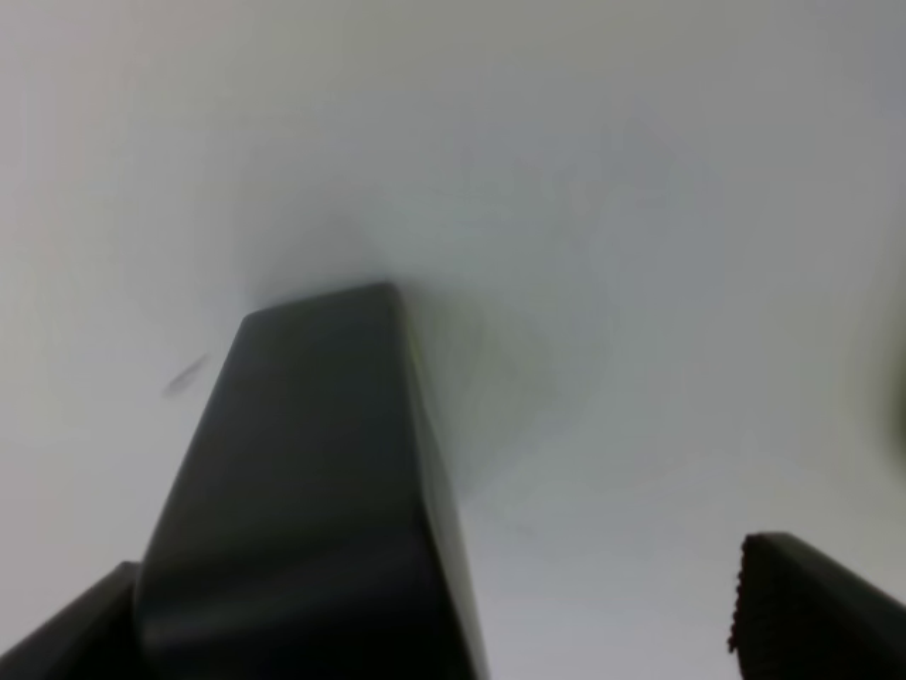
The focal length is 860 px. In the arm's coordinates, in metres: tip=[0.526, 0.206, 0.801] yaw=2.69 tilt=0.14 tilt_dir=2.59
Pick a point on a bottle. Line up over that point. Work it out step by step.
Bottle: at (312, 495)
Spot straight below the gripper: (431, 365)
Error right in the image ≈ -0.023 m
Error up in the image ≈ 0.024 m (as if seen from straight overhead; perspective puts the point's pixel below the landing spot)
Image right, in the arm's axes = (cos(yaw), sin(yaw)) = (cos(2.69), sin(2.69)) = (-0.900, 0.436)
Image up, in the arm's axes = (-sin(yaw), cos(yaw)) = (-0.436, -0.900)
Move = error right × image right + error up × image up = -0.023 × (-0.900, 0.436) + 0.024 × (-0.436, -0.900) = (0.010, -0.032) m
New position = tip + move = (0.526, 0.206) + (0.010, -0.032) = (0.536, 0.174) m
Length of the move = √(0.010² + (-0.032)²) = 0.034 m
Lined up before the move (within 0.02 m)? 0.034 ≥ 0.02, so no
